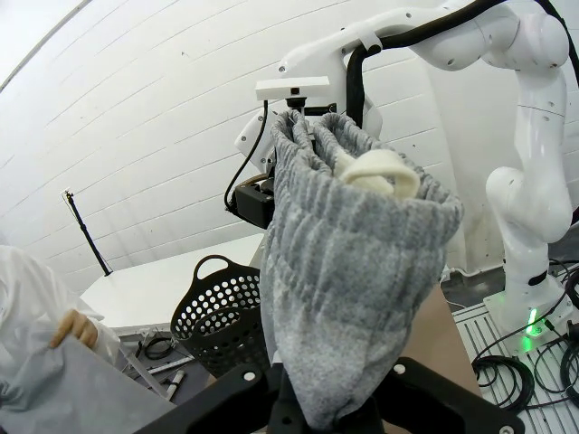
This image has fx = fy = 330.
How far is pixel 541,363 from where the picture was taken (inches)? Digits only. 20.9
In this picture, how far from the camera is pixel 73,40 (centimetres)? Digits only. 153.1
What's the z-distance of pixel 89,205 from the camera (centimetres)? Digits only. 201.0
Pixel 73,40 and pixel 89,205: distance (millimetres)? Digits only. 1148
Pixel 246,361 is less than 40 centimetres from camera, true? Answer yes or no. no
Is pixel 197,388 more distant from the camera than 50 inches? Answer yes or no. yes
